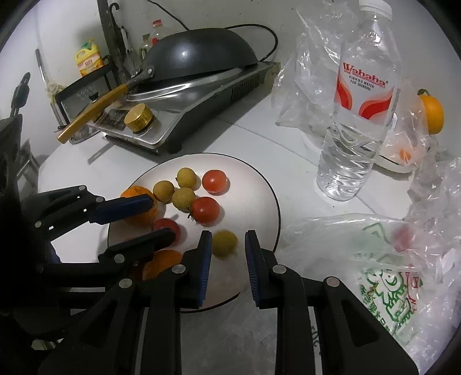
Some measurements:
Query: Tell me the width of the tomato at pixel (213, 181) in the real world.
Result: around 2.8 cm
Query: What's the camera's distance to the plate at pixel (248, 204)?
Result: around 18.0 cm
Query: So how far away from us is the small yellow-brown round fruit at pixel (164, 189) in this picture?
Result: around 18.9 cm
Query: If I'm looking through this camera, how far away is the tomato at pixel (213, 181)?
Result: around 19.0 cm
